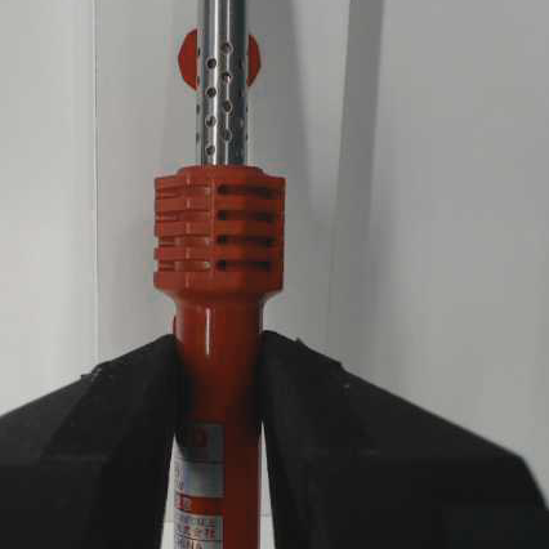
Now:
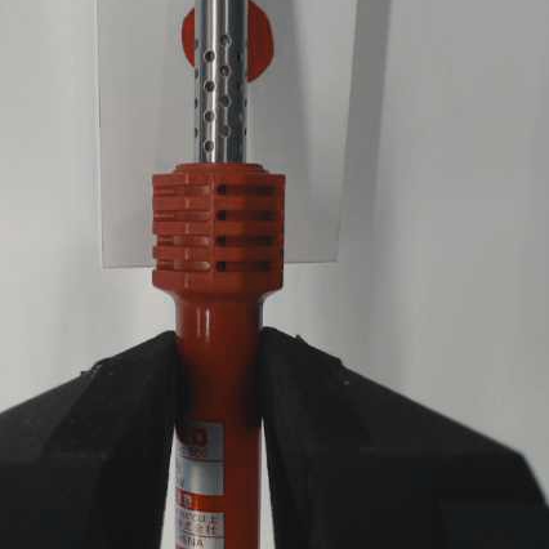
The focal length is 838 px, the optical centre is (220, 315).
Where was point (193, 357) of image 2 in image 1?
moved
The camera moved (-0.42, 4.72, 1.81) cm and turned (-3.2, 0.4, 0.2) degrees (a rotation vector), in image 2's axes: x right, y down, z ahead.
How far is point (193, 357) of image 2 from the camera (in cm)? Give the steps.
Match in image 1: it moved, so can't triangulate
Depth ≈ 15.4 cm
